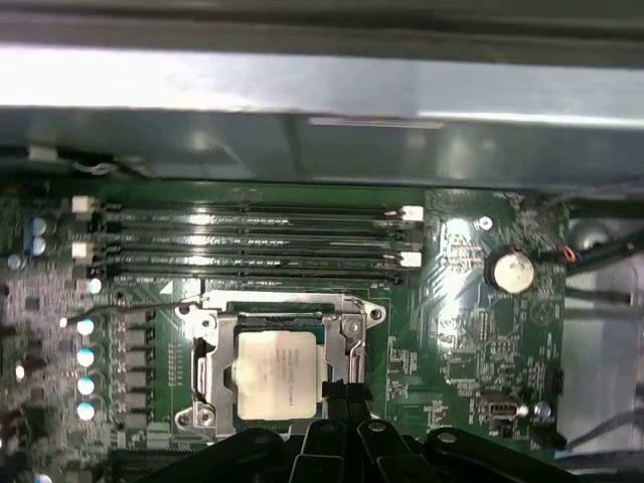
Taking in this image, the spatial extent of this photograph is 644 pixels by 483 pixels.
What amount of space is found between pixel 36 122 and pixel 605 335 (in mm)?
275

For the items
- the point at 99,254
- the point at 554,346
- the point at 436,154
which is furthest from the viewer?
the point at 554,346

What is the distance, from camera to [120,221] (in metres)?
0.19

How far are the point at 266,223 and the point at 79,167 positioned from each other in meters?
0.08

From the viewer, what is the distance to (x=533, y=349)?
0.669ft

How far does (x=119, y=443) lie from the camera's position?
201 millimetres

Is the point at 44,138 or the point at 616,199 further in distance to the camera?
the point at 616,199

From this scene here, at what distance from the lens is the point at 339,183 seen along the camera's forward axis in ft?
0.64

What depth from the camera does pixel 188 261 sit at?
19.6 cm

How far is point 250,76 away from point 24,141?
132mm

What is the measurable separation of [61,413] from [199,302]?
9.1 centimetres

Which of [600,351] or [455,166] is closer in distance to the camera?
[455,166]

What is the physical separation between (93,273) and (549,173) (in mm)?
198

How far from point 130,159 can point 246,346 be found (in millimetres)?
98

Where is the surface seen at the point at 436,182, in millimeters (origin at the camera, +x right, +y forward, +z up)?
(54, 189, 30)

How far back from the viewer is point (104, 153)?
6.15 inches

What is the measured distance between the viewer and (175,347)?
0.20m

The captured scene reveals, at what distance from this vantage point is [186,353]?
19.9cm

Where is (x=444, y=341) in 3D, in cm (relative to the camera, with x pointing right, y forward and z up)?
(6.2, 20.2, -4.9)

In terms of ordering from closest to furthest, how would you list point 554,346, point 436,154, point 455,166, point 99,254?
point 436,154 → point 455,166 → point 99,254 → point 554,346

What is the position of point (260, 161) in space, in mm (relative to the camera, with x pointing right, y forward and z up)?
(-23, 146, 31)

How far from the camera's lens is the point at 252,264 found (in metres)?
0.20

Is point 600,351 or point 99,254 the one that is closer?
point 99,254
